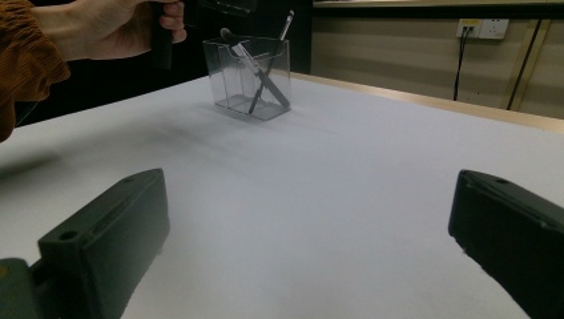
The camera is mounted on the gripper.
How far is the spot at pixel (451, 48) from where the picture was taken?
127.5 centimeters

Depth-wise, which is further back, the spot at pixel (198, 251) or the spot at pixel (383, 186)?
The spot at pixel (383, 186)

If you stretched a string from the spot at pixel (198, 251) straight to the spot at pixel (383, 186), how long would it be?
16.9 centimeters

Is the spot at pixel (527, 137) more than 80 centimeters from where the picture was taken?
No

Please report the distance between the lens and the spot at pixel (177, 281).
19.4 centimeters

